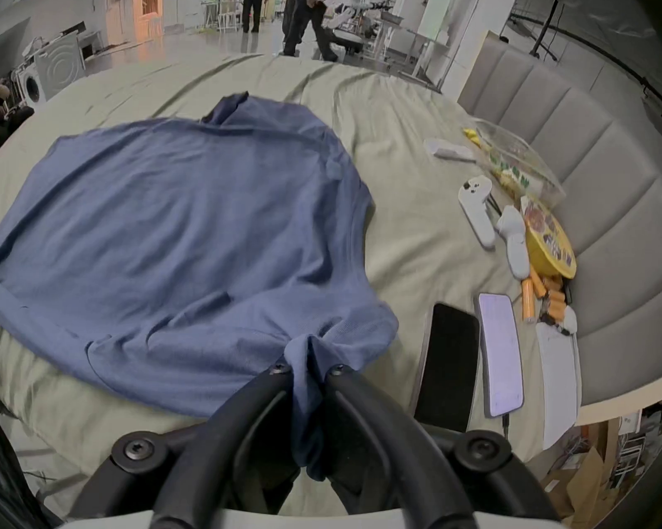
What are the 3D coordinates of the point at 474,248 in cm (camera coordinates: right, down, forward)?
(22.5, -2.2, 32.7)

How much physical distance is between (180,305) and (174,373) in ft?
0.220

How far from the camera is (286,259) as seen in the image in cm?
24.5

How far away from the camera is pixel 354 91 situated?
53.0 cm

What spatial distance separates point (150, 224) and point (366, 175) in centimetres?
30.9

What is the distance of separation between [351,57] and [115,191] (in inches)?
151.72

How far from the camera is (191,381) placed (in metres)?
0.156

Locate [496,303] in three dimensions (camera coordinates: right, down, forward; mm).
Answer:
(235, 56, 281)

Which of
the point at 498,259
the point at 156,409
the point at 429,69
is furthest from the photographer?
the point at 429,69

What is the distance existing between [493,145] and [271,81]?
1.774 feet

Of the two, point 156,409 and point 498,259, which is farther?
point 498,259

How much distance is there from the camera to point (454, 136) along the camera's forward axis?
0.528 meters

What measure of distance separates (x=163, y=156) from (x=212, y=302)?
257 millimetres

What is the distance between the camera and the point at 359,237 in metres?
0.275

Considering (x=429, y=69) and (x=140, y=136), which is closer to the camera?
(x=140, y=136)

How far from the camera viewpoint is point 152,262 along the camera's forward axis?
0.204 m

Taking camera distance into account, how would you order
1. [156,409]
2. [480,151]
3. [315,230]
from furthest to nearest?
[480,151] → [315,230] → [156,409]

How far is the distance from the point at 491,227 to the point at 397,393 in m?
0.294

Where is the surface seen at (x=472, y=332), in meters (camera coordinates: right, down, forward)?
(0.174, 0.084, 0.251)

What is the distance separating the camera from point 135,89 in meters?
0.371

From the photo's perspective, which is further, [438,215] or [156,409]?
[438,215]

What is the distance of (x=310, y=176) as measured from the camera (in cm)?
31.4

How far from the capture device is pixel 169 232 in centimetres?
22.5
